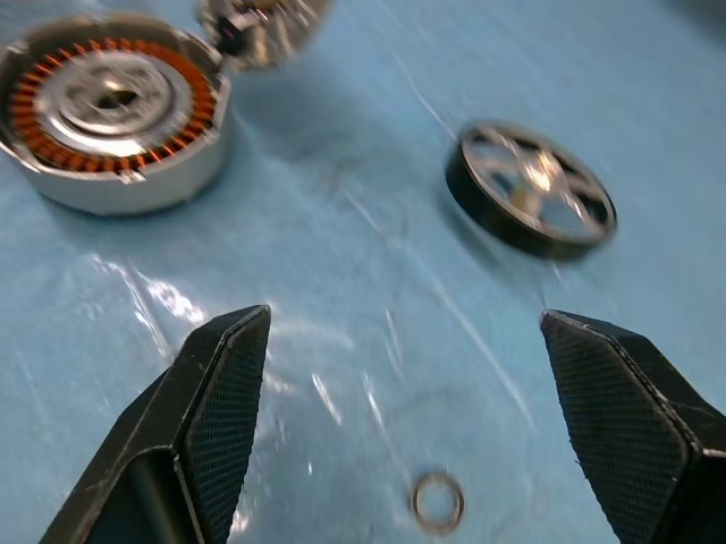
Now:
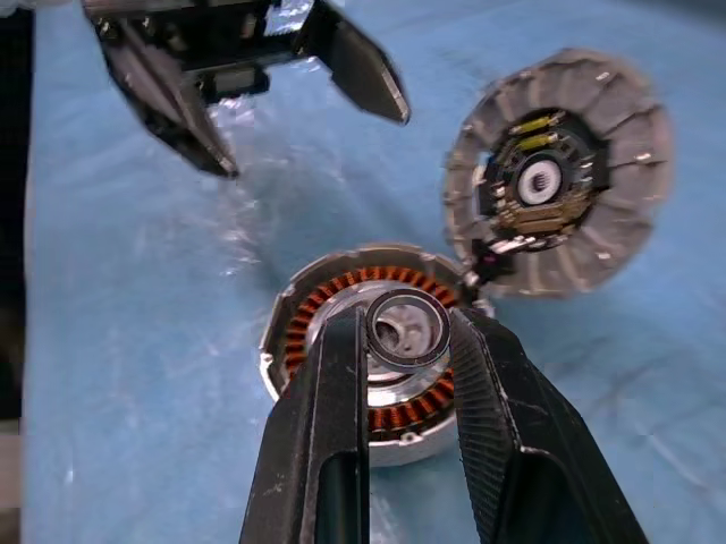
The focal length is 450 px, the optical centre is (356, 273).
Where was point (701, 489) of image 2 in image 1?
[381, 236]
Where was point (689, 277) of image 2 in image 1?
[421, 93]
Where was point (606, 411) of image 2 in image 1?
[327, 185]
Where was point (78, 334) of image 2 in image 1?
out of view
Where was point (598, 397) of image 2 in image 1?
[324, 174]
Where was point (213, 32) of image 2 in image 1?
out of view
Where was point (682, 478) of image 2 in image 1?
[370, 230]
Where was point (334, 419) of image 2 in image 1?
on the gripper
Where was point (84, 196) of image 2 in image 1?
out of view
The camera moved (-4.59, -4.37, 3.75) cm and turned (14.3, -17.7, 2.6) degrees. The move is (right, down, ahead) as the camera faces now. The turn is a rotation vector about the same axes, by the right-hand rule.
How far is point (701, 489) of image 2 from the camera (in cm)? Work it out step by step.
In image 1: (381, 236)
Lens distortion: small
Without the rotation = (381, 236) rotated by (-14.3, 17.7, -2.6) degrees = (530, 347)
Shift in x = 530 - 701 = -171 px
Pixels from centre = 530 - 356 = 174 px
Depth = (focal length * move right - pixels from centre * move ahead) / shift = (450 * (-4.59) - 174 * 3.75) / (-171) = (-2065.5 - 652.5) / (-171) = -2718 / (-171) = 15.9 cm
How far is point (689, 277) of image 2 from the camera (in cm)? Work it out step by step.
In image 1: (421, 93)
Lens distortion: small
Without the rotation = (421, 93) rotated by (-14.3, 17.7, -2.6) degrees = (559, 198)
Shift in x = 559 - 689 = -130 px
Pixels from centre = 559 - 356 = 203 px
Depth = (focal length * move right - pixels from centre * move ahead) / shift = (450 * (-4.59) - 203 * 3.75) / (-130) = (-2065.5 - 761.25) / (-130) = -2826.75 / (-130) = 21.7 cm
